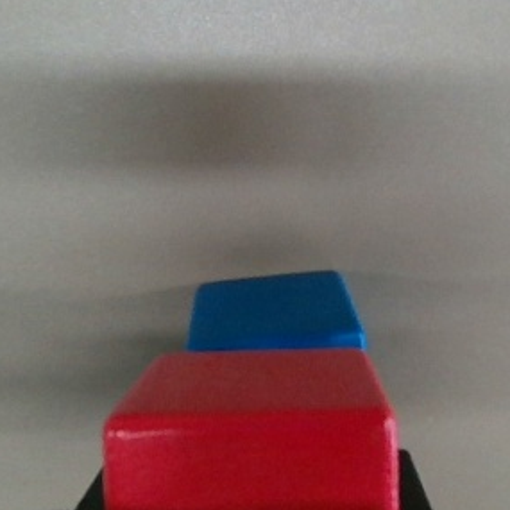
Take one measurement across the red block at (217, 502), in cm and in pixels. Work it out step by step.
Real size ≈ 5.2 cm
Opposite edges: (106, 502), (396, 502)
Size in pixels = 396 - 106 = 290 px
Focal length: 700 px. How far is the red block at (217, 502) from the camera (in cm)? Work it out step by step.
Depth = focal length · real size / size in pixels = 700 · 5.2 / 290 = 12.6 cm
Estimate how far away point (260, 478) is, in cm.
12.2
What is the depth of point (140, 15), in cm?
20.4
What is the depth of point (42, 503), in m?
0.246
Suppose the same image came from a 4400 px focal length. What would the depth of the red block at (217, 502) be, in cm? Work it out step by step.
Depth = focal length · real size / size in pixels = 4400 · 5.2 / 290 = 78.9 cm
